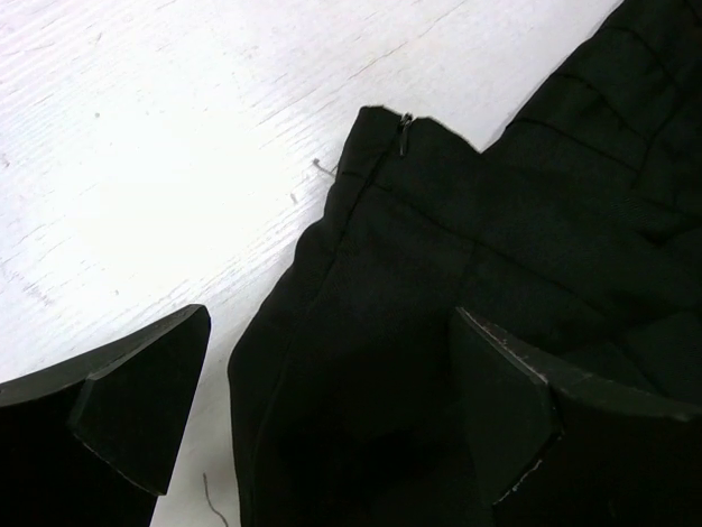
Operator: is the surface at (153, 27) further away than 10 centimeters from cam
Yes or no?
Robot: Yes.
